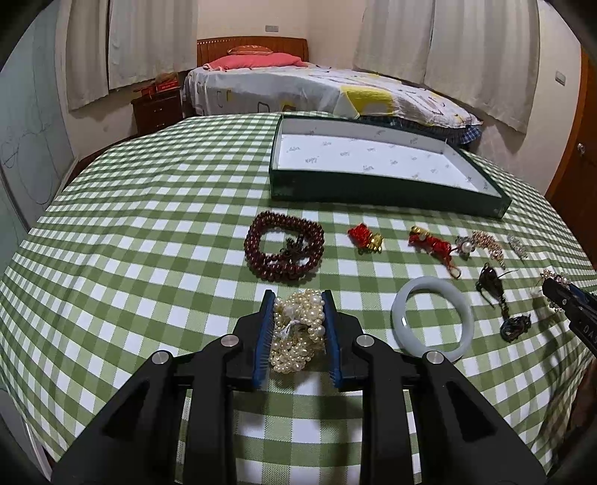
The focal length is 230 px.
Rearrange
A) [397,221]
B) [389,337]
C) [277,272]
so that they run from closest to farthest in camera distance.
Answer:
[389,337] → [277,272] → [397,221]

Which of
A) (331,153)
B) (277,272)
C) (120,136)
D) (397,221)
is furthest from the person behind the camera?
(120,136)

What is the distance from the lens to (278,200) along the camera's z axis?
0.744 feet

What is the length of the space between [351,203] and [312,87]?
1.789ft

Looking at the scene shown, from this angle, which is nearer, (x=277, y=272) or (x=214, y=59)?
(x=277, y=272)

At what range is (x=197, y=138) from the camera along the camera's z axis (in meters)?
0.360

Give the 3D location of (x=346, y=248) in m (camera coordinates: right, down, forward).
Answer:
(0.039, 0.006, 0.186)

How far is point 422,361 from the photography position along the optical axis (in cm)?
6.3

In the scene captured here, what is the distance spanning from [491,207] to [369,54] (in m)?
2.174

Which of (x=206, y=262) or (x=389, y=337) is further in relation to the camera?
(x=206, y=262)

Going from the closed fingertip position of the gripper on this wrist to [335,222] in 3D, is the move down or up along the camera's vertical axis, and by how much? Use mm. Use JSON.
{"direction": "up", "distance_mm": 52}

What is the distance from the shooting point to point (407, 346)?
121mm

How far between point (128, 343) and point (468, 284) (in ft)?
0.889

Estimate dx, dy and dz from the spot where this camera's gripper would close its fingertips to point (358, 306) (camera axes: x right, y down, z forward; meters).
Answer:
(0.040, 0.010, 0.017)

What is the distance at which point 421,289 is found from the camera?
0.158m

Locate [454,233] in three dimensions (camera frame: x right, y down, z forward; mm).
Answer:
(168, -8, 209)

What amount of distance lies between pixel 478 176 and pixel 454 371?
0.371 m

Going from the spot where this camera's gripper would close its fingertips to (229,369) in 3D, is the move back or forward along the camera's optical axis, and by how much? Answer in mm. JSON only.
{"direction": "back", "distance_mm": 66}

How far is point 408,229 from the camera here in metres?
0.208

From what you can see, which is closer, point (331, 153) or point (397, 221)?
point (397, 221)

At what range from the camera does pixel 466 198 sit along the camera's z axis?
0.713 feet

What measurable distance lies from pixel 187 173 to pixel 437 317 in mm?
310

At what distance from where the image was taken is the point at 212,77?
119.4 cm

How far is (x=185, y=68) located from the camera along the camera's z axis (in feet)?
5.093

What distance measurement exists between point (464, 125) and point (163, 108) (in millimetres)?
2311

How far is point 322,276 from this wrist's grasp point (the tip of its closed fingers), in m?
0.039

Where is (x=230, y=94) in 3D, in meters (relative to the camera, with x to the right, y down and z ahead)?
(-0.365, -0.776, 1.006)
